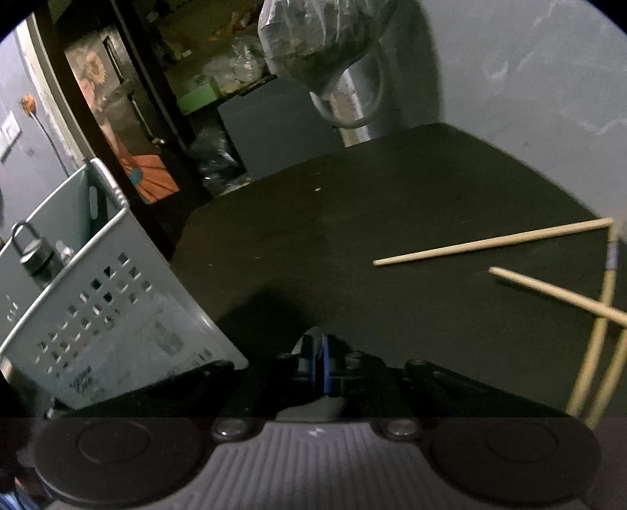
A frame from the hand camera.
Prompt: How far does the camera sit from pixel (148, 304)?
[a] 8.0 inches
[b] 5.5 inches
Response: b

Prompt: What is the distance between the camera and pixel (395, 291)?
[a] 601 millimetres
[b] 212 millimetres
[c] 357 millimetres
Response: b

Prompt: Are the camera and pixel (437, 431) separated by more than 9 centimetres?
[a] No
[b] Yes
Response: a

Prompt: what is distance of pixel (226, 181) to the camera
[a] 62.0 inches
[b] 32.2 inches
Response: a

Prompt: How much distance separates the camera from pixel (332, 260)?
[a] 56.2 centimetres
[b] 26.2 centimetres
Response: b

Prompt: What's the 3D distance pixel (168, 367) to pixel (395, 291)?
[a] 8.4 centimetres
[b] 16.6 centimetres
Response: b

